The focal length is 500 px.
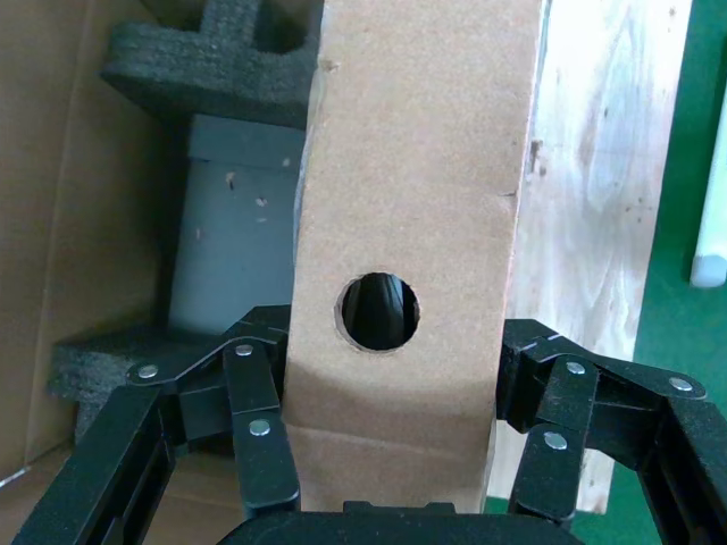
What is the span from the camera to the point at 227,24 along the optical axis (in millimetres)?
370

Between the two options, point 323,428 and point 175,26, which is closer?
point 323,428

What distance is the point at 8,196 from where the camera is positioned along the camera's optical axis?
30.4cm

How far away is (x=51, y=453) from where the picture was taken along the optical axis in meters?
0.38

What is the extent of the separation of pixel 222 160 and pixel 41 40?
161mm

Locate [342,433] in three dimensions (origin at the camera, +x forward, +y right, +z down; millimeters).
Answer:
(121, -5, 40)

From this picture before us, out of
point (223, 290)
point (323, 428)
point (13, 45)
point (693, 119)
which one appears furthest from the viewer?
point (693, 119)

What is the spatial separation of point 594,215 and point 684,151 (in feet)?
1.75

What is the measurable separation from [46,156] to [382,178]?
0.31m

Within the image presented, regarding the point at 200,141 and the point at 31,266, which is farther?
the point at 200,141

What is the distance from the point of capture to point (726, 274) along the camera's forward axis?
3.100 feet

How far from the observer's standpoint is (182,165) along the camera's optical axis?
1.522ft

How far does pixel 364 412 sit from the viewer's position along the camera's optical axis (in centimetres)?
12.1

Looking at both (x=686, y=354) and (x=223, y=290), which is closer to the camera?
(x=223, y=290)

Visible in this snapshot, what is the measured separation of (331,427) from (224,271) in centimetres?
36.2

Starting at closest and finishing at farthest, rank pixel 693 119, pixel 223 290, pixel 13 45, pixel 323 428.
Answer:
pixel 323 428
pixel 13 45
pixel 223 290
pixel 693 119

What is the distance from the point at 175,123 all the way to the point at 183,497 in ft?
1.07

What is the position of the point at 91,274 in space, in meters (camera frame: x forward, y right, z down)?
(0.402, -0.227, 0.001)

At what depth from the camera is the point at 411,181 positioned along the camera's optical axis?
117 millimetres

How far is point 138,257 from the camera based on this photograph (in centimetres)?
47.1

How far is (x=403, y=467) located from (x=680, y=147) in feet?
3.39

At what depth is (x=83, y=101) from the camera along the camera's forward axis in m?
0.36

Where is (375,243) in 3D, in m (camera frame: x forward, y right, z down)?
(0.118, 0.003, -0.007)
